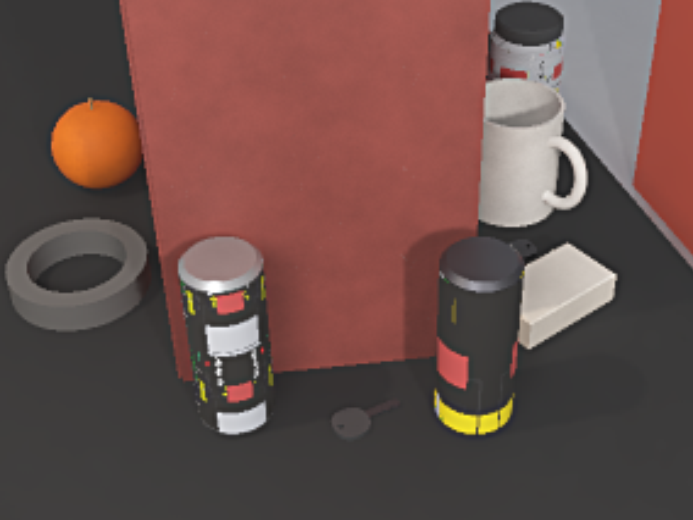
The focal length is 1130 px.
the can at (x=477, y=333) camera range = 70.4 centimeters
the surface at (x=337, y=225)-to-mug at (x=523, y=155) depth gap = 15.6 centimeters
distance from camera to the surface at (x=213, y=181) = 70.8 centimeters
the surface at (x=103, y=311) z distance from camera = 85.5 centimeters
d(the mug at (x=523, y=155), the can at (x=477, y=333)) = 24.1 centimeters
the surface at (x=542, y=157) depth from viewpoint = 90.5 centimeters
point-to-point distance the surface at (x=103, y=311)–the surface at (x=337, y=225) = 21.8 centimeters
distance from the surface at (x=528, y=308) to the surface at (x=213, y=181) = 25.9 centimeters
